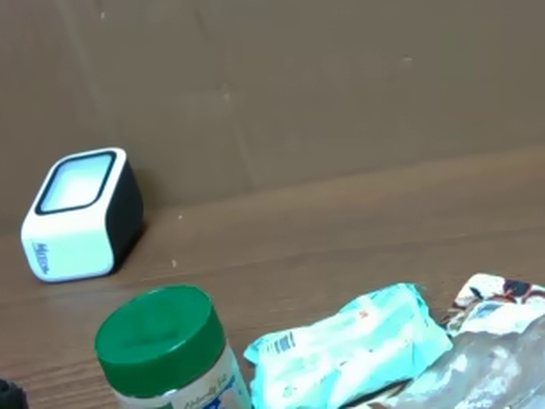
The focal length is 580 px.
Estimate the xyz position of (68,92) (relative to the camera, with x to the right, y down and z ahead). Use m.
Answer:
(-0.220, -0.121, 0.644)

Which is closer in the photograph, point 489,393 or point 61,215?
point 489,393

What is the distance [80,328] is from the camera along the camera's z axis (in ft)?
1.618

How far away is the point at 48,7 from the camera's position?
0.603m

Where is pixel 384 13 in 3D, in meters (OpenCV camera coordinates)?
(0.109, -0.184, 0.545)

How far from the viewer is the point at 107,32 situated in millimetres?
604

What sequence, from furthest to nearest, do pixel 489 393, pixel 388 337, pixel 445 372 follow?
pixel 388 337
pixel 445 372
pixel 489 393

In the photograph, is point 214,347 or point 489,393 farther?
point 214,347

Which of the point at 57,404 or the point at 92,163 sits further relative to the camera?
the point at 92,163

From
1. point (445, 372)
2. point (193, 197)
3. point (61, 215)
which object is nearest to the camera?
point (445, 372)

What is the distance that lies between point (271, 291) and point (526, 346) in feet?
0.718

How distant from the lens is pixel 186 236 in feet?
1.957

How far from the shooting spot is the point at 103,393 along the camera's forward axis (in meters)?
0.407

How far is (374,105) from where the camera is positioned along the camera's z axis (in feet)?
1.928

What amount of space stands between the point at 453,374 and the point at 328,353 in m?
0.079

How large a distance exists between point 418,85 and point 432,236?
0.581ft

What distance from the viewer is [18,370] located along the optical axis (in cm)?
46.1

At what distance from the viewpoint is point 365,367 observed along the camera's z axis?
329 millimetres

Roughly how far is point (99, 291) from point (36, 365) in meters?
0.097

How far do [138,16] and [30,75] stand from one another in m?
0.145

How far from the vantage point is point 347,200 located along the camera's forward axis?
57.5 cm

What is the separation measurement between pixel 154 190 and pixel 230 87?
15.8 centimetres

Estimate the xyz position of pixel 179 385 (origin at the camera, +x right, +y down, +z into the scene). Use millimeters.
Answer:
(-46, 91, 296)
